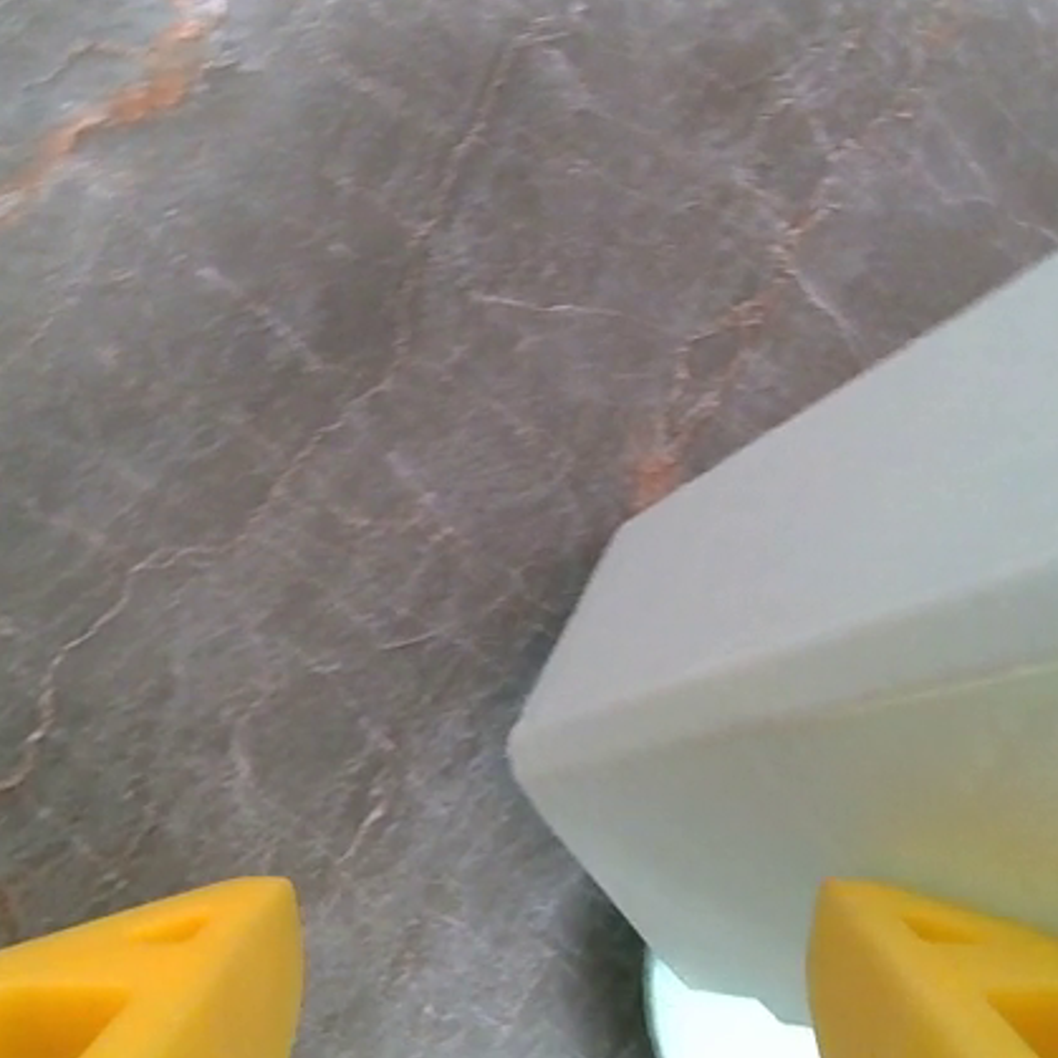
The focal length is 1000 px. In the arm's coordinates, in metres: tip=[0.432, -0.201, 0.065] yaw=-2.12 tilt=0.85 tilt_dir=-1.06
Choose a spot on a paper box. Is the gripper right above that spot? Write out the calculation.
Paper box: at (958, 655)
Going straight down, the gripper lands at: (380, 891)
Gap right in the picture: about 0.010 m
Gap up in the picture: about 0.020 m
Picture right, in the arm's axes = (cos(yaw), sin(yaw)) = (cos(-2.12), sin(-2.12)) = (-0.522, -0.853)
Picture up, in the arm's axes = (-sin(yaw), cos(yaw)) = (0.853, -0.522)
Move = gap right * picture right + gap up * picture up = 0.010 * (-0.522, -0.853) + 0.020 * (0.853, -0.522) = (0.012, -0.019) m
Target = tip + move = (0.432, -0.201) + (0.012, -0.019) = (0.444, -0.220) m
Length of the move = sqrt(0.012^2 + (-0.019)^2) = 0.022 m
Lined up (within 0.02 m)? 0.022 >= 0.02, so no
